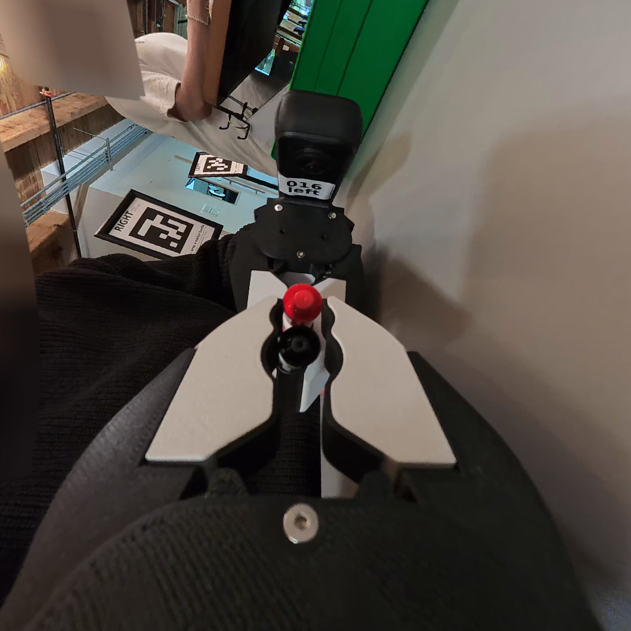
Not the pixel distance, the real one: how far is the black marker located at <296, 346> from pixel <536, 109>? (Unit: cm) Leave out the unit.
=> 14.5
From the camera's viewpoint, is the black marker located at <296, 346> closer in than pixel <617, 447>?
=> No
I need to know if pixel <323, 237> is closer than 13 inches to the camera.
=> Yes
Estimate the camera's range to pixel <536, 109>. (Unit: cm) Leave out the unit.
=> 13.3
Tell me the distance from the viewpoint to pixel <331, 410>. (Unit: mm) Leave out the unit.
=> 75
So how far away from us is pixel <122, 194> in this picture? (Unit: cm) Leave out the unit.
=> 386.5
